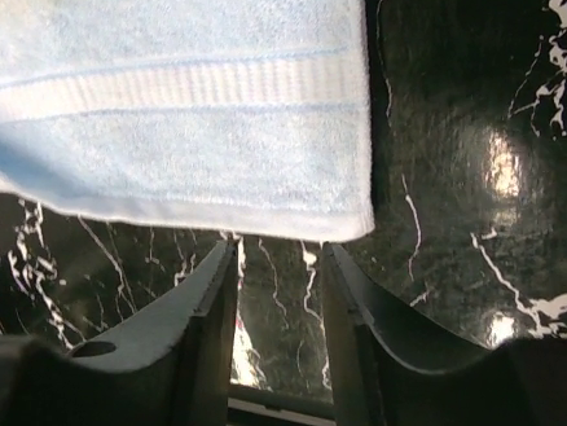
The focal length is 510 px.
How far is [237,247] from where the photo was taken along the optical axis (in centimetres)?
27.1

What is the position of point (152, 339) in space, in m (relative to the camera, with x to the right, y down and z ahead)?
(-0.021, 0.020, 0.080)

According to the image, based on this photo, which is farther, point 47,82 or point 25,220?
point 25,220

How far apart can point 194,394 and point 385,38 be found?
0.15 metres

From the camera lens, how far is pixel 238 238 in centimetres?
26.8

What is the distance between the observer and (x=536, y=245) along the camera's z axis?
208 mm

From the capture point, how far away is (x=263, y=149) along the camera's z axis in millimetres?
226

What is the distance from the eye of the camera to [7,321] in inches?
15.98

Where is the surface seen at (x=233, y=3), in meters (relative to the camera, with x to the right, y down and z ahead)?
(-0.020, -0.083, 0.195)

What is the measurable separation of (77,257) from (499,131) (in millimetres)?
263

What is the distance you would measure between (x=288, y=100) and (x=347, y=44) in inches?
1.39

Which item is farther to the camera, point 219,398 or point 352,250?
point 352,250

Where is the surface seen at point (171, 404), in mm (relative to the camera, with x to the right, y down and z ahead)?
(-14, 24, 64)

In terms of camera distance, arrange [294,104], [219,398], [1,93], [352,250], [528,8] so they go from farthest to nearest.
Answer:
[1,93], [352,250], [294,104], [528,8], [219,398]

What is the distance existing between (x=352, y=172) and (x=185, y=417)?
5.89 inches

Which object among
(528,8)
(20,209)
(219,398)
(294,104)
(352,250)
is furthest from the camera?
(20,209)

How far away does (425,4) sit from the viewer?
0.587ft

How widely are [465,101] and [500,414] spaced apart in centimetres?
17.3

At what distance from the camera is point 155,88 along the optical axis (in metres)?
0.23

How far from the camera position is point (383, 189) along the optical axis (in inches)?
8.74

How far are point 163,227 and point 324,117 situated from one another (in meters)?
0.12

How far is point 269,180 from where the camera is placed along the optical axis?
0.23m

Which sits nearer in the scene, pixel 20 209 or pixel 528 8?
pixel 528 8
